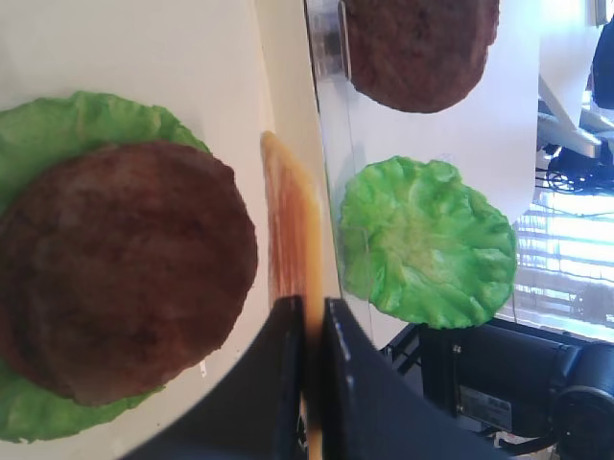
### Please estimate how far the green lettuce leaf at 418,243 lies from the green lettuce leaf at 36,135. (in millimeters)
approximately 220 mm

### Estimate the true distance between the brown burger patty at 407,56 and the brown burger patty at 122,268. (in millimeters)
approximately 184 mm

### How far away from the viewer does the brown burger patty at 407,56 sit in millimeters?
approximately 255 mm

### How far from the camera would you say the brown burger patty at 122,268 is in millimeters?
approximately 153 mm

